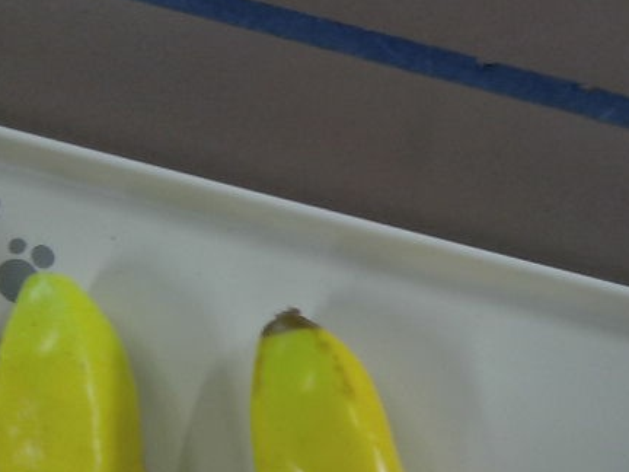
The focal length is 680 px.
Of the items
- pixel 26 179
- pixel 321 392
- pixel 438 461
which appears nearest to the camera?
pixel 321 392

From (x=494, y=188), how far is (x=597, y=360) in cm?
5.8

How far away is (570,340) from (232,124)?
0.390ft

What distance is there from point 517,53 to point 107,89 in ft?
0.420

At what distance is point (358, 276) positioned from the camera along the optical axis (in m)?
0.197

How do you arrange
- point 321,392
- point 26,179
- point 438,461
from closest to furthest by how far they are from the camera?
point 321,392 < point 438,461 < point 26,179

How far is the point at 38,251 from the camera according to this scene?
0.673 feet

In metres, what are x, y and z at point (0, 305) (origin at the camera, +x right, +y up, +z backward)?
(-0.092, -0.020, -0.203)

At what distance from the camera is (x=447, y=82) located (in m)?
0.208

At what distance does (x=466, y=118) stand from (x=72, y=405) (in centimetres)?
13.6

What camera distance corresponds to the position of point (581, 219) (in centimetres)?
19.8

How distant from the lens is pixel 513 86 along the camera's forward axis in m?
0.206

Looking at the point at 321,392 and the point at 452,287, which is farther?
the point at 452,287

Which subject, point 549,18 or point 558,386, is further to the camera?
point 549,18

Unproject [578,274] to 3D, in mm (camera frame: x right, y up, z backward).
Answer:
(77, -11, -195)

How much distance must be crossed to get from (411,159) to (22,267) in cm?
12.0

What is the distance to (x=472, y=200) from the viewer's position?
20.1 centimetres

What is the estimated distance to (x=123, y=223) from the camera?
0.672 ft

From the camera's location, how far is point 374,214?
20.2 centimetres

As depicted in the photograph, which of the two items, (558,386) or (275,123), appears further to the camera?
(275,123)

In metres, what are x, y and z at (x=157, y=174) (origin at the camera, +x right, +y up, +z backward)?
(-0.046, 0.018, -0.203)

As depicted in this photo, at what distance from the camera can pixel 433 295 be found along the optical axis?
19.5 centimetres

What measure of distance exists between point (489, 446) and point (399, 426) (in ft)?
0.085
